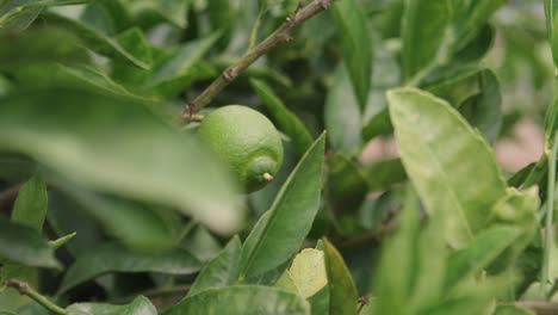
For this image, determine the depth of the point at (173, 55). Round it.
Roughly 36 in.

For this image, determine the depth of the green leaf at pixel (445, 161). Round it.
Roughly 26 in.

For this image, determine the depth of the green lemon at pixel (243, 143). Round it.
Roughly 28 in.

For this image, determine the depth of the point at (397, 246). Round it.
Roughly 21 in.

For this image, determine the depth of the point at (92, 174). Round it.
Roughly 19 in.

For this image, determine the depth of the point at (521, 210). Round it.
Roughly 25 in.

